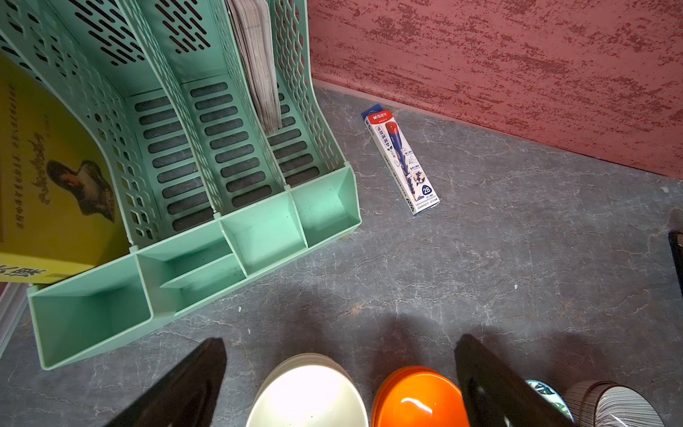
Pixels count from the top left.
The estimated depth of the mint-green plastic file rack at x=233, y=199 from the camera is 349mm.
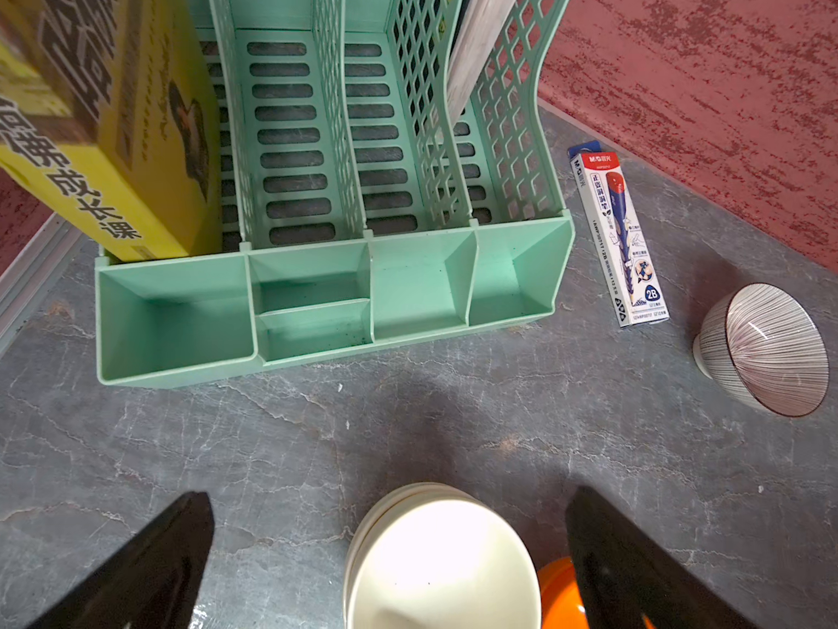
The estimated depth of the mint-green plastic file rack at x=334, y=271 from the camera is 290mm.
